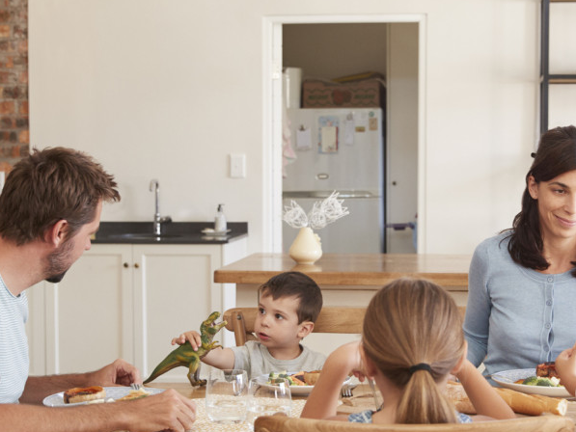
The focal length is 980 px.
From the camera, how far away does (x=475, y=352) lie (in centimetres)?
233

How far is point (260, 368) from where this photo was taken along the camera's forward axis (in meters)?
2.42

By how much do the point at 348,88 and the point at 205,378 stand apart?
16.9 feet

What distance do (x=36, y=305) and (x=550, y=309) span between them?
3.20 meters

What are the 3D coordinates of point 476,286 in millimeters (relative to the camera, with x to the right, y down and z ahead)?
(451, 170, 2314)

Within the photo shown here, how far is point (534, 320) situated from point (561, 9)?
2912mm

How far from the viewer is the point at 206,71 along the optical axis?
503cm

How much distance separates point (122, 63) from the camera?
5103 millimetres

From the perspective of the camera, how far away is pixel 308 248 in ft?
11.3

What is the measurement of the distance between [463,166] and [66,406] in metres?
3.46

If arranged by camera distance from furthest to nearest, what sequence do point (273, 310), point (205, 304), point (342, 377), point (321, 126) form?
1. point (321, 126)
2. point (205, 304)
3. point (273, 310)
4. point (342, 377)

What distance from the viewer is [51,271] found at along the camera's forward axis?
6.07ft

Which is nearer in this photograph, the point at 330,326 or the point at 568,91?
the point at 330,326

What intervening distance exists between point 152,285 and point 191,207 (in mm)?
587

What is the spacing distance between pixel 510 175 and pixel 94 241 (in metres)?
2.05

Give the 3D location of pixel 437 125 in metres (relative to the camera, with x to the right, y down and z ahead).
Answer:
(0.75, -0.45, 4.85)

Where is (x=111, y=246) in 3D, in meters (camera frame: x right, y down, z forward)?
(-0.83, 0.14, 4.69)

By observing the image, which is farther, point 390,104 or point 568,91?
point 390,104

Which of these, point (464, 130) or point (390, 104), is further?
point (390, 104)

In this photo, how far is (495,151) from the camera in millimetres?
4815

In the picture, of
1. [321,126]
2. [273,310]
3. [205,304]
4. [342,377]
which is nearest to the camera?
[342,377]

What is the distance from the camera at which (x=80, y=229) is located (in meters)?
1.83

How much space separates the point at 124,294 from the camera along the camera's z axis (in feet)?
15.4
